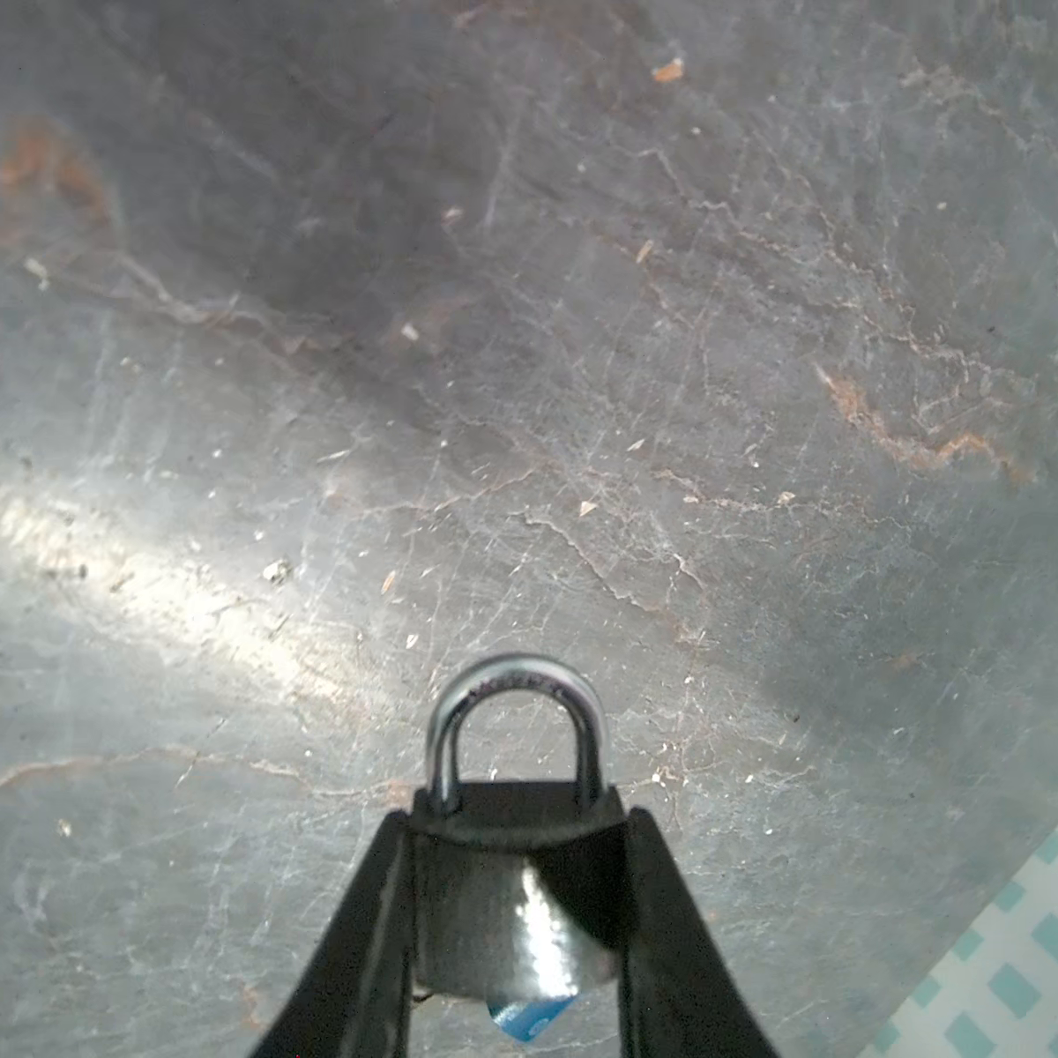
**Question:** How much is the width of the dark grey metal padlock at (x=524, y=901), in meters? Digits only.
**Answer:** 0.031

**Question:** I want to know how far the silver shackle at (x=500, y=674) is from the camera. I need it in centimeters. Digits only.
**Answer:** 8.7

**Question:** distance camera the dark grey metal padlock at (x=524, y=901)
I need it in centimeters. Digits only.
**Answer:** 8.0

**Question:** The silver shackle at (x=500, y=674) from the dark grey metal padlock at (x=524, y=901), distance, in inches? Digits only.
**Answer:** 1.1

